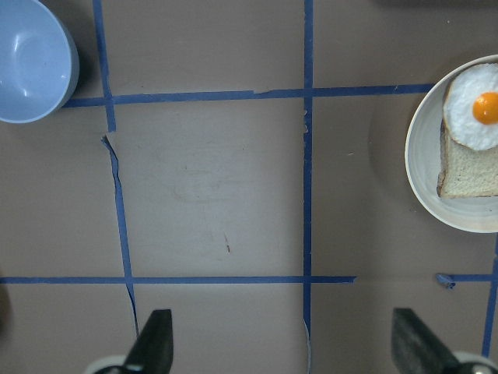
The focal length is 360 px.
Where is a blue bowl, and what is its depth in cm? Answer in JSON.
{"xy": [32, 58], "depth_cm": 43.4}
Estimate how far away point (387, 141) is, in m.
0.435
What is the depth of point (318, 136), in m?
0.439
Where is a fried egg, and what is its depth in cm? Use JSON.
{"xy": [475, 113], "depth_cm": 39.3}
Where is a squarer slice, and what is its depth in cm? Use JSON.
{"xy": [470, 171], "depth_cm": 41.9}
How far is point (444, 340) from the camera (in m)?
0.489
